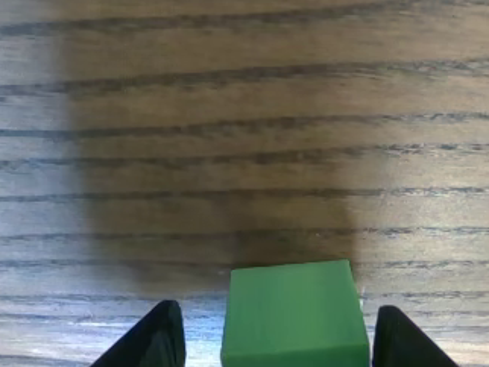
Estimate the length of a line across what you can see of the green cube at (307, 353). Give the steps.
True span ≈ 2.5 cm
Edge pixels: (222, 356), (368, 352)
Apparent span = √((368 - 222)² + (356 - 352)²) = 146 px
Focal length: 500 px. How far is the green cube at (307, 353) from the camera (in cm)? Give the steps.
Distance = focal length × true span / apparent span = 500 × 2.5 / 146 = 8.6 cm
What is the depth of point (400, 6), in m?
0.093
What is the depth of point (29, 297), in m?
0.117
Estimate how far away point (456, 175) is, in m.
0.107
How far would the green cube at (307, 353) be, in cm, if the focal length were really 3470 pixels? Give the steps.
Distance = focal length × true span / apparent span = 3470 × 2.5 / 146 = 59.4 cm
